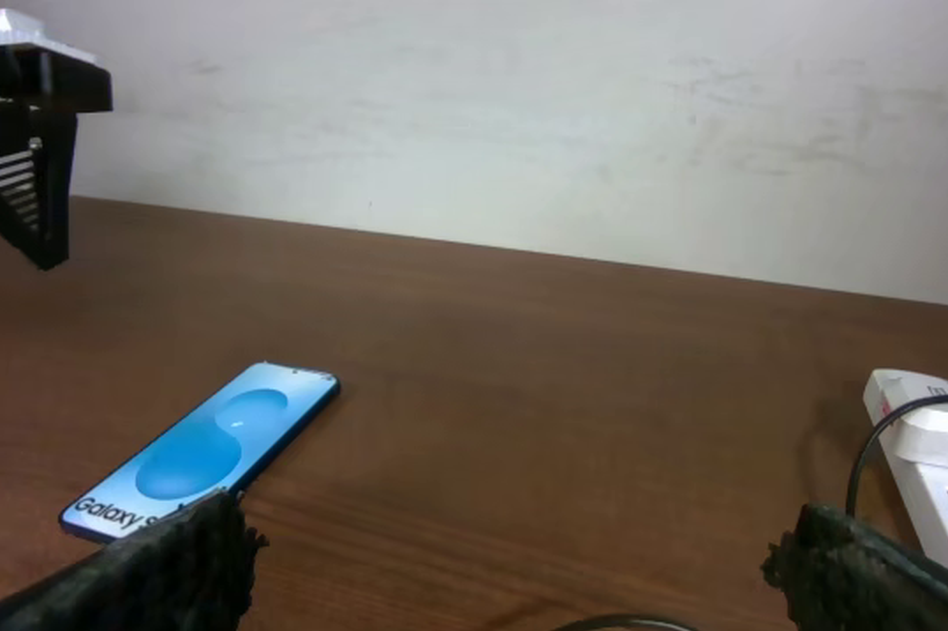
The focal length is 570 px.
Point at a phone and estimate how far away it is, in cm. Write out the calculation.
Position in the image: (207, 457)
Endpoints: (98, 540), (318, 372)
Size in the image = √((318 − 98)² + (540 − 372)²) = 277 px
Actual size ≈ 15.8 cm
Depth = focal length × actual size / size in the image = 570 × 15.8 / 277 = 32.5 cm
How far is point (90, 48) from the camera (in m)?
0.668
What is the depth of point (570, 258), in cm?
63.1
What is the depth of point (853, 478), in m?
0.336
